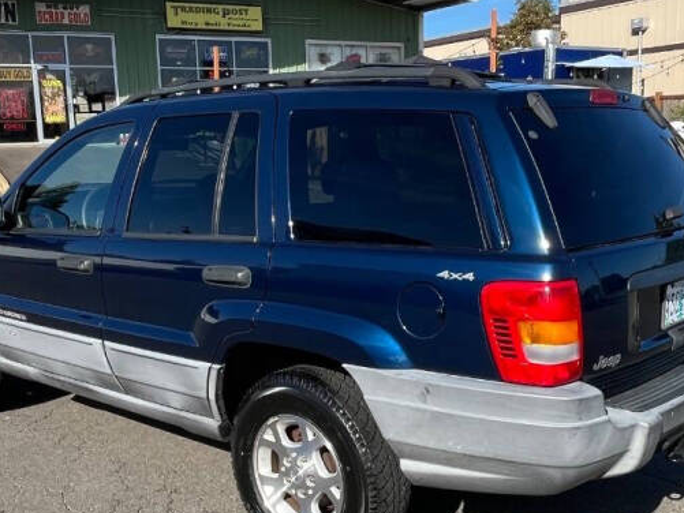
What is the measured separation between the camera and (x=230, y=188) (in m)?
3.66

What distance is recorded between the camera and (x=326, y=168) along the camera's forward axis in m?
3.38

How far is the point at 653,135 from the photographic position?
3.68 meters

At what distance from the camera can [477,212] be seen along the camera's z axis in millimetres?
2932

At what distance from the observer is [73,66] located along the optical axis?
2421 centimetres

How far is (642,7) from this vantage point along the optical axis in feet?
107

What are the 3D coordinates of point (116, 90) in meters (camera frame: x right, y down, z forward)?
(-6.18, -4.53, 24.75)

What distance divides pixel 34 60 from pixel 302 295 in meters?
22.5

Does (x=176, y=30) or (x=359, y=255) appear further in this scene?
(x=176, y=30)

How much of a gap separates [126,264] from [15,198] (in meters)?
1.18

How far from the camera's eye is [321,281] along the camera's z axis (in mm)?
3177

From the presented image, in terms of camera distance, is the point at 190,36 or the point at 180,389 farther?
the point at 190,36

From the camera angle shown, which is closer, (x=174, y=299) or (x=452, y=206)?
(x=452, y=206)

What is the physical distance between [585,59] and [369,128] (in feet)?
89.3

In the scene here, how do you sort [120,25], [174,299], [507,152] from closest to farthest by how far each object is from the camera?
[507,152] → [174,299] → [120,25]

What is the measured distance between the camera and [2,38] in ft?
76.1

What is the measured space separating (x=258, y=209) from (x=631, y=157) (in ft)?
4.77

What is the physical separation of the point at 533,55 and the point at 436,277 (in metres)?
23.3

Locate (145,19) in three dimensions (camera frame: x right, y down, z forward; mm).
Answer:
(-5443, -6534, 25110)

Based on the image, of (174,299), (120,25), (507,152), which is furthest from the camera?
(120,25)

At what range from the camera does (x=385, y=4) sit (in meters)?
28.6

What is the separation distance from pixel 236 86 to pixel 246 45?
23359 millimetres

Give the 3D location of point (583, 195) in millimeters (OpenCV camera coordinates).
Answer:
(836, -208, 3085)
